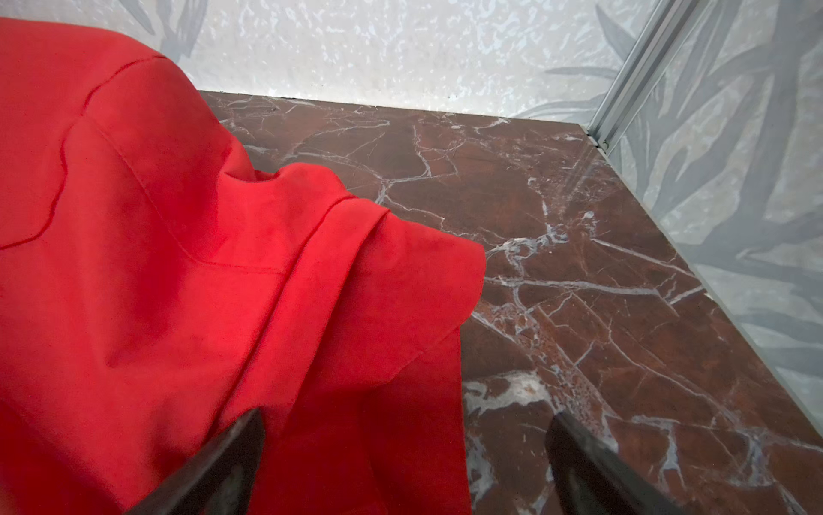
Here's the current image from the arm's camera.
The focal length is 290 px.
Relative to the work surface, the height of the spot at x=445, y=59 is 4.2 cm.
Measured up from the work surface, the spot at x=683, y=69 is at 7.5 cm.
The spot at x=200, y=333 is 7.8 cm above the work surface.
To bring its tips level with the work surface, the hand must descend 6.6 cm.
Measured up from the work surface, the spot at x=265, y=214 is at 9.6 cm.
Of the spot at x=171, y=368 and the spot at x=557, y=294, the spot at x=171, y=368 is higher.
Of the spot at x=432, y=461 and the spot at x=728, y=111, the spot at x=728, y=111 is higher.
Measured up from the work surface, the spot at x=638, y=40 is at 8.4 cm.
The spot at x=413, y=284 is 7.4 cm above the work surface.
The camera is 17.1 cm above the work surface.
